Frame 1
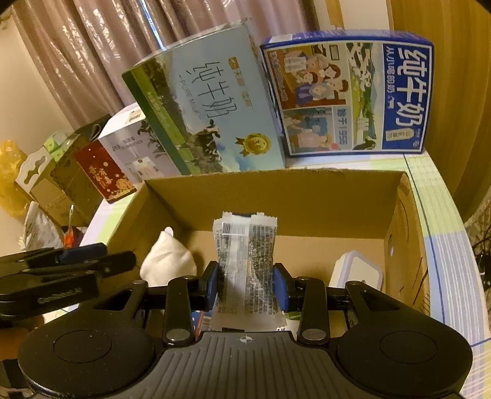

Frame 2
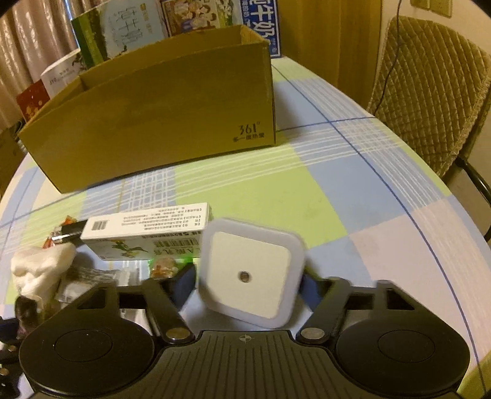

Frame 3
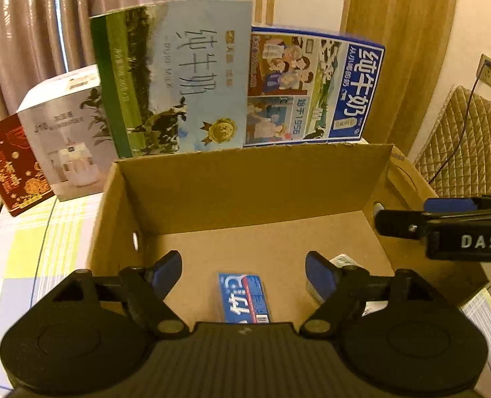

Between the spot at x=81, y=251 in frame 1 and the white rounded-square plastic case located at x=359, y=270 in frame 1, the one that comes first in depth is the spot at x=81, y=251 in frame 1.
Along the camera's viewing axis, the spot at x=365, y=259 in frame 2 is 17 centimetres out.
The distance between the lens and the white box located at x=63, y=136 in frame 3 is 27 centimetres.
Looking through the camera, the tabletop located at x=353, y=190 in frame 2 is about 22 centimetres away.
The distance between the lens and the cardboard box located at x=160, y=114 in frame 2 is 21 centimetres.
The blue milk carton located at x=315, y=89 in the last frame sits 40 centimetres from the camera.
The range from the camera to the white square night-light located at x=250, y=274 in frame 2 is 12 centimetres.
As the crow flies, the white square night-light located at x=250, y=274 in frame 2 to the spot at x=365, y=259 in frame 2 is 11 centimetres.
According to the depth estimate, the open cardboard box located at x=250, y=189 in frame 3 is 28 centimetres from the camera.
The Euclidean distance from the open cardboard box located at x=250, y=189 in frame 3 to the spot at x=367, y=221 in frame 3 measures 20 centimetres.
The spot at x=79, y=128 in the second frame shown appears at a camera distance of 20 centimetres.
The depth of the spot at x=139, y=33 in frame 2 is 35 centimetres.
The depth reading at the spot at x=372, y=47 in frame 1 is 24 centimetres.
